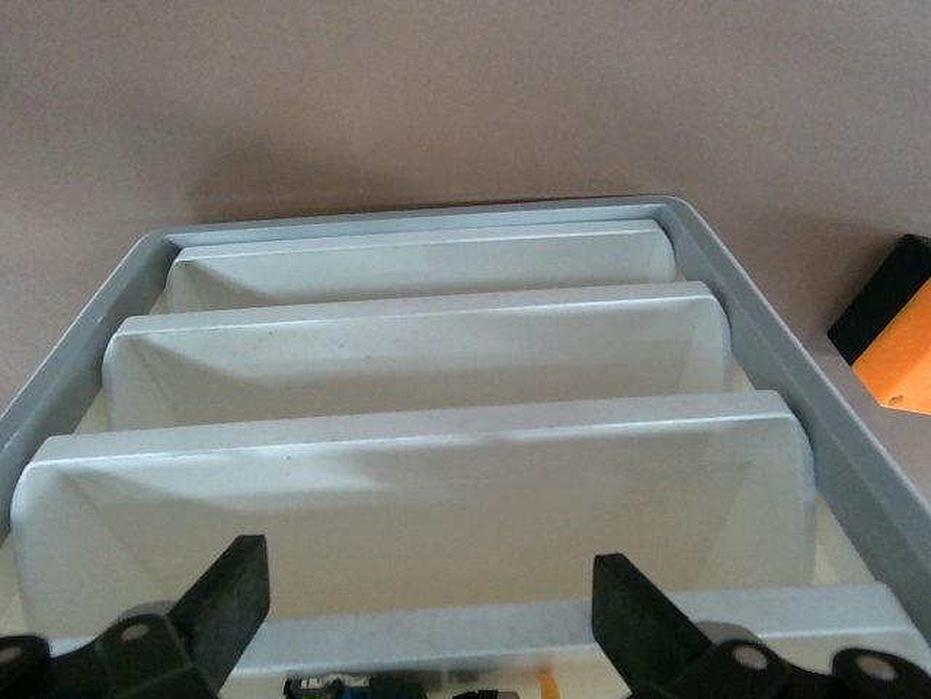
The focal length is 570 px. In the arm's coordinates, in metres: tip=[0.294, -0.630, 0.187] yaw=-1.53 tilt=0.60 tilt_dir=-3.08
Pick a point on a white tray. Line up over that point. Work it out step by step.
White tray: at (467, 350)
Going straight down, the gripper lands at: (434, 569)
Error right in the image ≈ 0.012 m
Error up in the image ≈ -0.001 m
Image right, in the arm's axes = (cos(yaw), sin(yaw)) = (cos(-1.53), sin(-1.53)) = (0.041, -0.999)
Image up, in the arm's axes = (-sin(yaw), cos(yaw)) = (0.999, 0.041)
Move = error right × image right + error up × image up = 0.012 × (0.041, -0.999) + (-0.001) × (0.999, 0.041) = (-0.001, -0.012) m
Target = tip + move = (0.294, -0.630) + (-0.001, -0.012) = (0.293, -0.642) m
Length of the move = √((-0.001)² + (-0.012)²) = 0.012 m
Lined up to begin with (within 0.02 m)? 0.012 < 0.02, so yes
